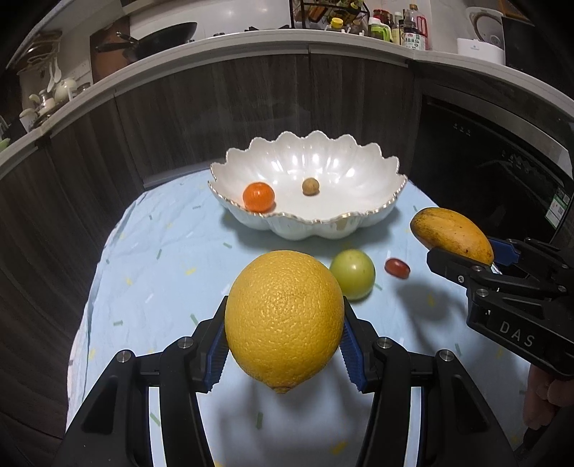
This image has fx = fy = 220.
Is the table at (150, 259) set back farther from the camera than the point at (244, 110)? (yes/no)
No
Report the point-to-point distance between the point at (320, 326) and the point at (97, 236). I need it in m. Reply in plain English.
1.040 m or so.
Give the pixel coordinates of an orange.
(283, 319)
